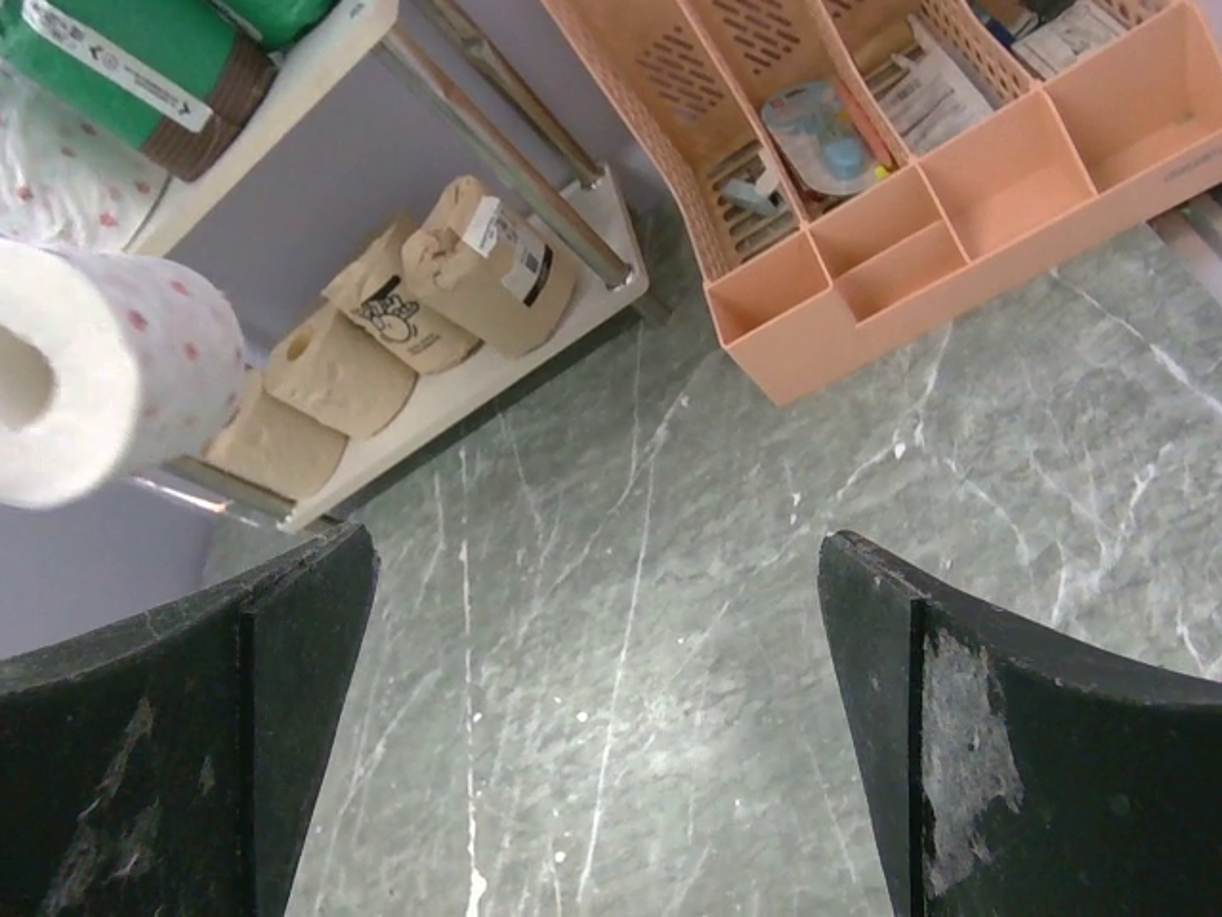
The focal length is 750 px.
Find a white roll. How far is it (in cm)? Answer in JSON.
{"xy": [121, 344], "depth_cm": 30.6}
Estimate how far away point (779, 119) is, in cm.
67.8
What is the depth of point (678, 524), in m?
0.59
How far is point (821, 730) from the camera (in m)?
0.46
